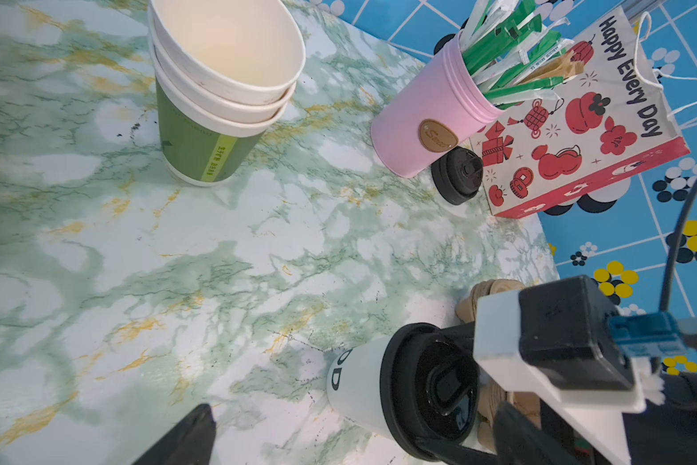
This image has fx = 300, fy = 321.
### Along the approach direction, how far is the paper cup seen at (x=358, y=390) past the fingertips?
10.2 centimetres

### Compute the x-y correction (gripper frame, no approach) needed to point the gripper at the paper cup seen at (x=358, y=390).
Right 0.9 centimetres; down 11.2 centimetres

